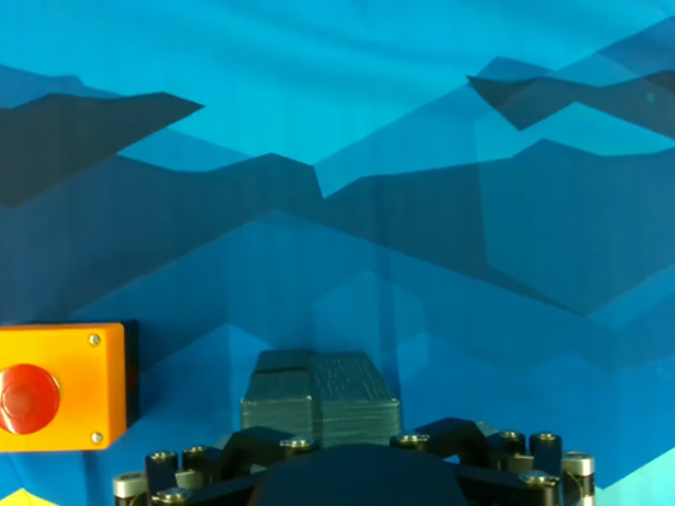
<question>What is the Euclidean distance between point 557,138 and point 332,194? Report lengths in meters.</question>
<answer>0.165</answer>
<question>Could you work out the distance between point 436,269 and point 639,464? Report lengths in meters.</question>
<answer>0.203</answer>
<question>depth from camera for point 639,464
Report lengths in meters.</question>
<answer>0.450</answer>
